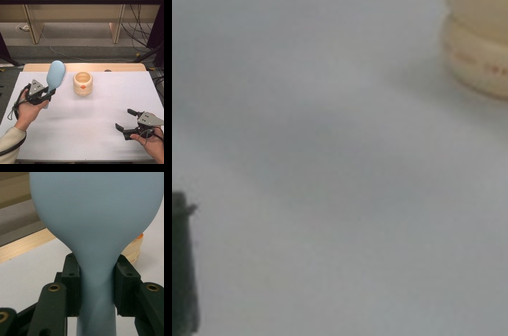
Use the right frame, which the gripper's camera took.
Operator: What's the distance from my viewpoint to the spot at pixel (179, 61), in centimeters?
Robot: 38.3 cm.
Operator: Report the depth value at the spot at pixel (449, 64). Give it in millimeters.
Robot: 340 mm.
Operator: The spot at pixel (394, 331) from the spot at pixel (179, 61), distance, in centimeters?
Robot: 24.0 cm.
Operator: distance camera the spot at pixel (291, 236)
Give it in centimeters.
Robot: 24.7 cm.
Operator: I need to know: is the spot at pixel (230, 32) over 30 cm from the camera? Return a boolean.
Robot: True
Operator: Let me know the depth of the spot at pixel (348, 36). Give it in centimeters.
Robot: 40.5 cm.
